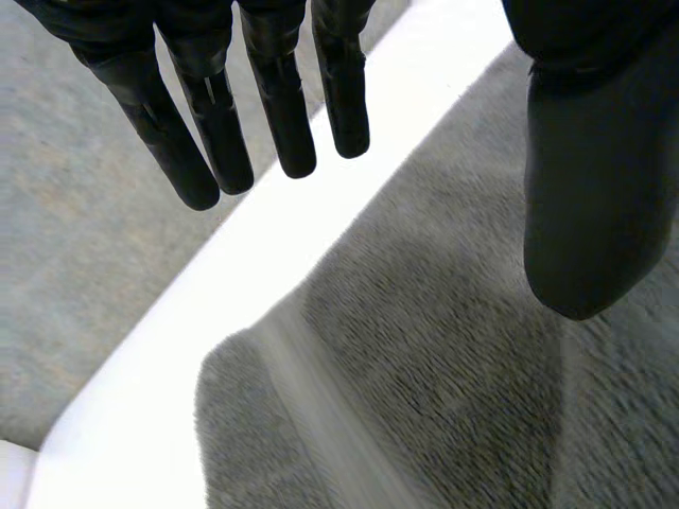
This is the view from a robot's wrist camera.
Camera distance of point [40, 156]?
0.442m
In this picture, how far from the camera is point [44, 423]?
0.502m
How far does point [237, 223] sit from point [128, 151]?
0.147m
